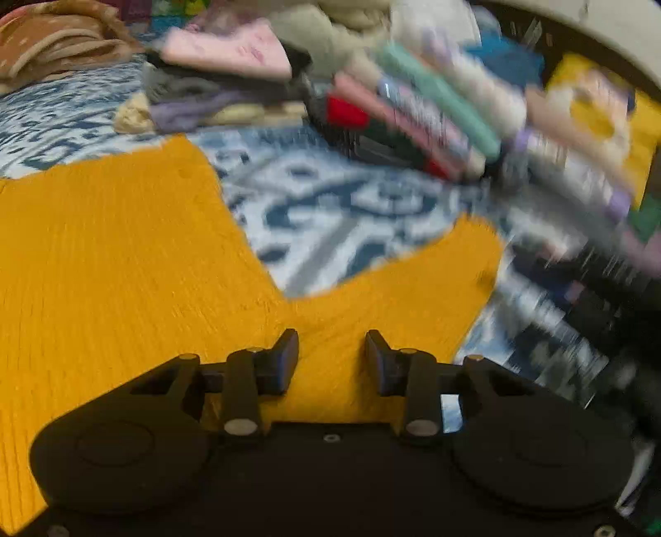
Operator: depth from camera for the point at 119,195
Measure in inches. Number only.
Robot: 8.1
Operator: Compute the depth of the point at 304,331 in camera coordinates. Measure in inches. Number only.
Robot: 6.2
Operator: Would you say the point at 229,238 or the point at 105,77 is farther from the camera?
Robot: point at 105,77
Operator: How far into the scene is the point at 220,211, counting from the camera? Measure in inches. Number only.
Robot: 8.4
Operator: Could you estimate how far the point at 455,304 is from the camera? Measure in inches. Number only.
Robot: 8.1
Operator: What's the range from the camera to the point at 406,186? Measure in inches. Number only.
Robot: 14.0
